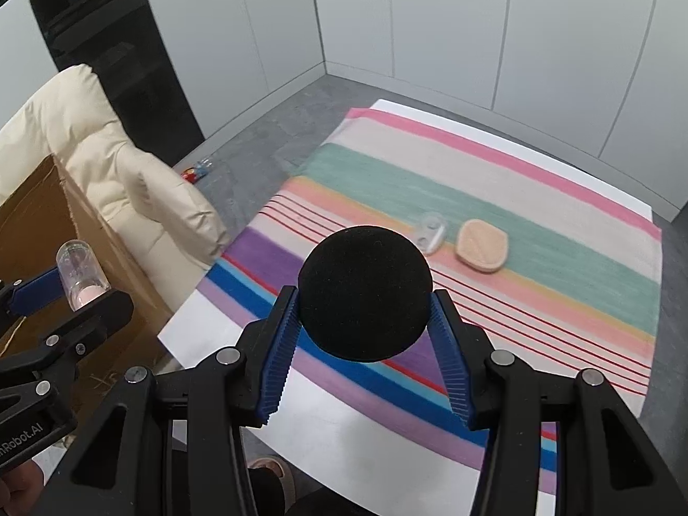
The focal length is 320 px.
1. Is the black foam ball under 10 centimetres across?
Yep.
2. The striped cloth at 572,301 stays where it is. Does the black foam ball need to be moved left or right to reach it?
Right.
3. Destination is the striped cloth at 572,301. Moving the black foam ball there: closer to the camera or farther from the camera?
Farther.
